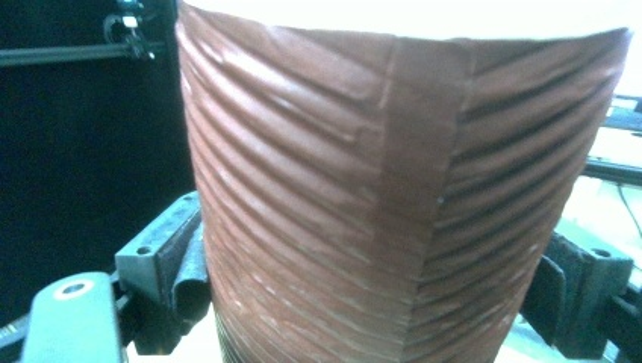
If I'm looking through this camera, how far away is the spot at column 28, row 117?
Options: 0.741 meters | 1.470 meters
0.741 meters
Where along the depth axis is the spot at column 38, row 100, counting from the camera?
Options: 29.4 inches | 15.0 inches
29.4 inches
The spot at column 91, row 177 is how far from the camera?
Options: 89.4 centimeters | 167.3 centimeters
89.4 centimeters
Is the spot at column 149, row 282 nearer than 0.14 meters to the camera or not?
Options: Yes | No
Yes
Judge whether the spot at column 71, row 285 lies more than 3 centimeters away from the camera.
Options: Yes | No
Yes
